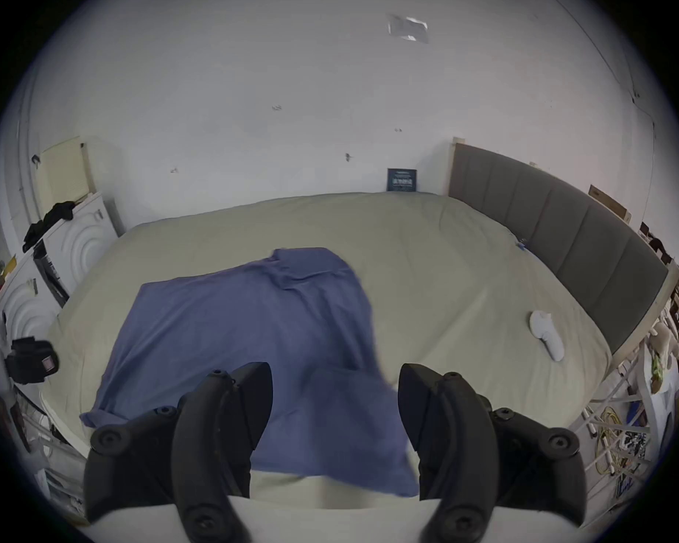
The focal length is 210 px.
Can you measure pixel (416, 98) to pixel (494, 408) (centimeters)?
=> It comes to 127.2 cm.
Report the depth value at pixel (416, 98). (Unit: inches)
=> The depth is 31.6 in.
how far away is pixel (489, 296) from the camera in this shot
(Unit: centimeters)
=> Around 41.8 cm.
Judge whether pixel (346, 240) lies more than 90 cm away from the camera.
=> No.
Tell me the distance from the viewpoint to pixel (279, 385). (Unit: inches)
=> Close to 11.1 in.
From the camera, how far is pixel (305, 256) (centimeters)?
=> 49.0 cm from the camera.
